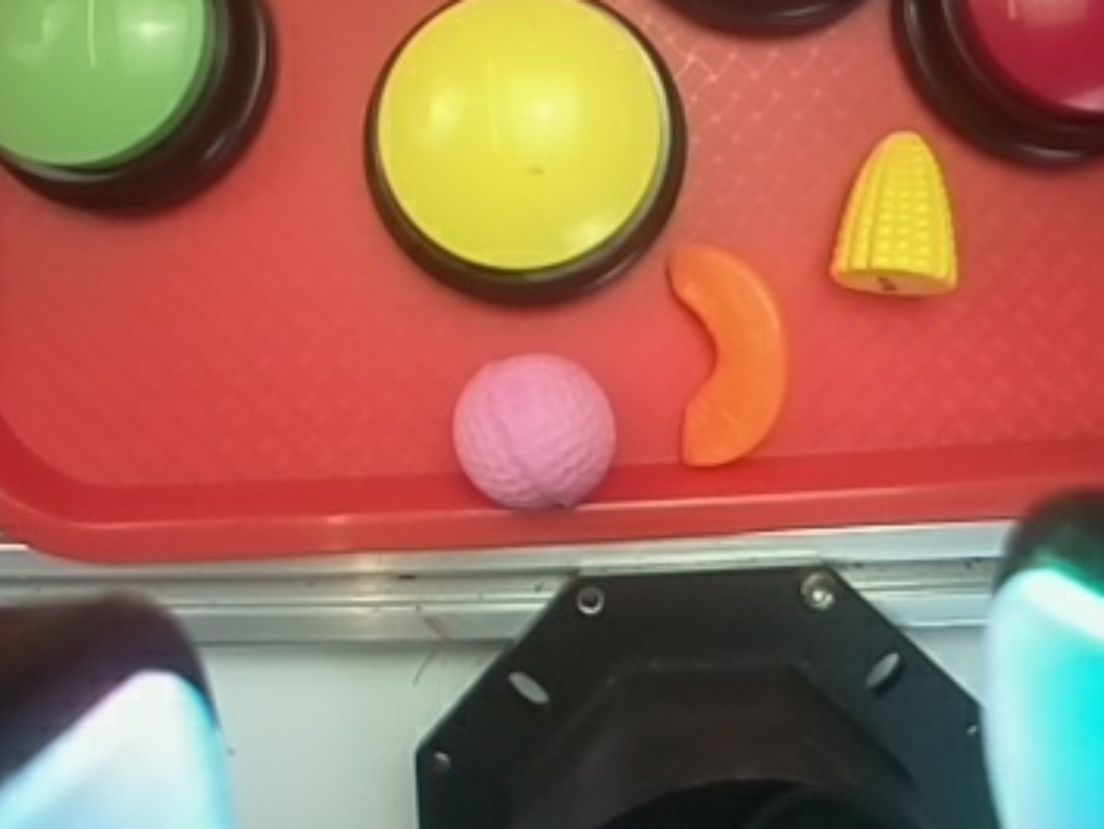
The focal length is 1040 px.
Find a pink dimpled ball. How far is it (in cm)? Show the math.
Location: (533, 433)
Endpoints: (451, 431), (617, 431)
Span in pixels = 617 − 451 = 166 px
Actual span ≈ 4.2 cm
Depth = focal length × actual span ÷ span in pixels = 1040 × 4.2 ÷ 166 = 26.3 cm
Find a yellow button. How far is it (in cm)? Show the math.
Location: (520, 129)
Endpoints: (367, 143), (680, 143)
Span in pixels = 680 − 367 = 313 px
Actual span ≈ 8.2 cm
Depth = focal length × actual span ÷ span in pixels = 1040 × 8.2 ÷ 313 = 27.2 cm
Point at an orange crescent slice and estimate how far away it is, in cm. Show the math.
Location: (733, 355)
Endpoints: (723, 252), (737, 461)
Span in pixels = √((737 − 723)² + (461 − 252)²) = 209 px
Actual span ≈ 5.6 cm
Depth = focal length × actual span ÷ span in pixels = 1040 × 5.6 ÷ 209 = 27.9 cm
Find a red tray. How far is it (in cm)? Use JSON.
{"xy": [292, 433], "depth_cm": 28.8}
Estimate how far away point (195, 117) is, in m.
0.272
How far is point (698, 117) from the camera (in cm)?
29.1
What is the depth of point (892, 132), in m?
0.292
